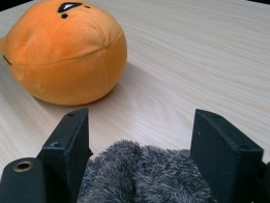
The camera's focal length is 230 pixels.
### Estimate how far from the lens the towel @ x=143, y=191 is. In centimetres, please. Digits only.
13

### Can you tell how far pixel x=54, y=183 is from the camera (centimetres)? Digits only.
7

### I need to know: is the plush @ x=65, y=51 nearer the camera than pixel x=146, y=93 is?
Yes.

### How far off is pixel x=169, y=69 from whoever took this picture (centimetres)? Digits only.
31

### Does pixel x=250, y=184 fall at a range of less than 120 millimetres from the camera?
Yes.

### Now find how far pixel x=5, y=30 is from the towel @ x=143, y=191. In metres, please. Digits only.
0.46

